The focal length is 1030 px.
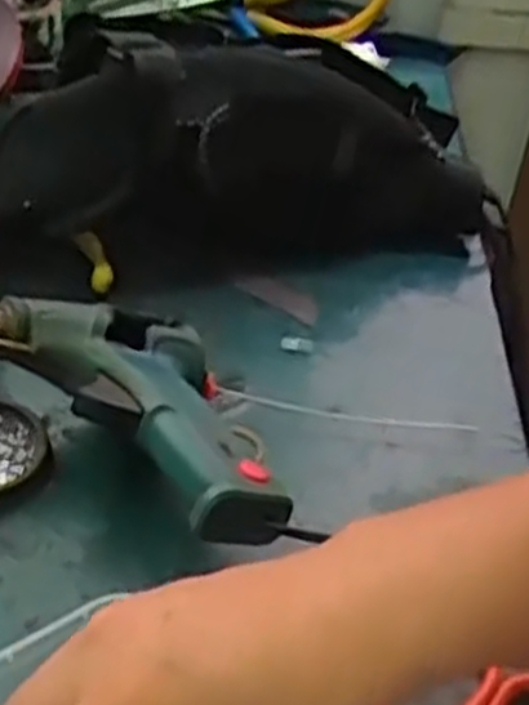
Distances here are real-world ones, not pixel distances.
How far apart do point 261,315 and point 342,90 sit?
0.387 ft

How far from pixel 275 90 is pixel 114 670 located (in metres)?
0.36

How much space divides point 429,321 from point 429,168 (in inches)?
3.47

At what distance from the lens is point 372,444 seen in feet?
1.57

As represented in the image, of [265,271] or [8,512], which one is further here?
[265,271]

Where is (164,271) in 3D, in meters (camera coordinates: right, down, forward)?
(-0.054, -0.043, 0.561)

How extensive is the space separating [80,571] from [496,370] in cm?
23.3

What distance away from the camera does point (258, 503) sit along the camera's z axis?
1.230 ft

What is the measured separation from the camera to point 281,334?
52.6 cm

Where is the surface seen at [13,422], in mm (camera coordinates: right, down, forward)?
(-114, 31, 458)

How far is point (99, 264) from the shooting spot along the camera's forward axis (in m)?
0.54

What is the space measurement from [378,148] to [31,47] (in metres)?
0.26

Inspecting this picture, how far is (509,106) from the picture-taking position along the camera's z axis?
0.79 metres

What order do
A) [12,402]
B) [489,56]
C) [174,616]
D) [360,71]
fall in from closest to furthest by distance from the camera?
1. [174,616]
2. [12,402]
3. [360,71]
4. [489,56]

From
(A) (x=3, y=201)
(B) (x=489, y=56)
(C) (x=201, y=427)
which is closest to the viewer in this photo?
(C) (x=201, y=427)

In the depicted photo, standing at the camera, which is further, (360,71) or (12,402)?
(360,71)

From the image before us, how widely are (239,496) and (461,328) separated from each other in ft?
0.71

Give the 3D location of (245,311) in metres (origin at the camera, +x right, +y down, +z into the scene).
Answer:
(-0.010, -0.021, 0.547)

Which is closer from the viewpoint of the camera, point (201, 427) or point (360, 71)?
point (201, 427)

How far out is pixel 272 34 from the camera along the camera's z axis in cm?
70.7

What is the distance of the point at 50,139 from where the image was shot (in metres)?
0.52

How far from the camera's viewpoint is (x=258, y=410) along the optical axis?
1.562 ft

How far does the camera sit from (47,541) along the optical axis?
1.358ft
